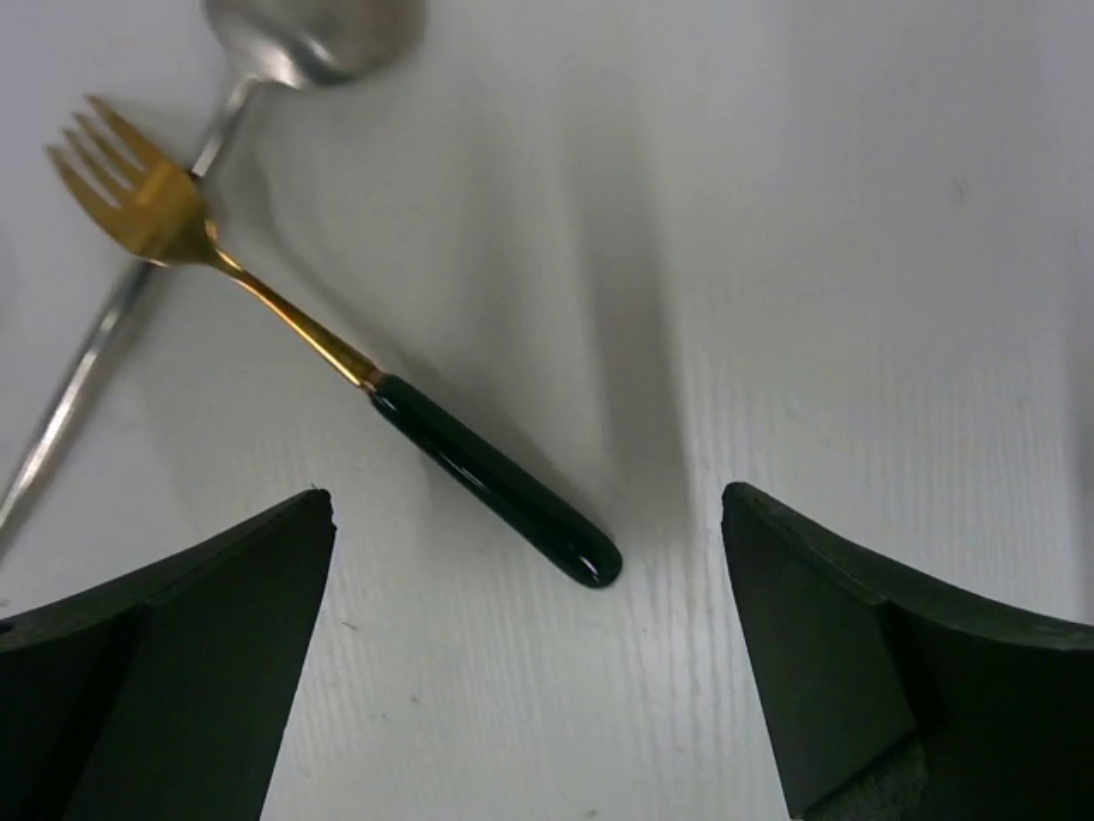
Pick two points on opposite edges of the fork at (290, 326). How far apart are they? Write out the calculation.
Physical size: about 18.5 cm
Opposite edges: (64, 130), (588, 585)
Size in the image = sqrt((588 - 64)^2 + (585 - 130)^2) = 694 px
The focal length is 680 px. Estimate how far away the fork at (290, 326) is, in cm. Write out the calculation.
Depth = focal length * physical size / size in the image = 680 * 18.5 / 694 = 18.1 cm
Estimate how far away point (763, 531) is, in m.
0.120
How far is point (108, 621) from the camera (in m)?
0.078
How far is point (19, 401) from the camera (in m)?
0.185
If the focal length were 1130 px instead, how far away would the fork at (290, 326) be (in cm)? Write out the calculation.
Depth = focal length * physical size / size in the image = 1130 * 18.5 / 694 = 30.1 cm
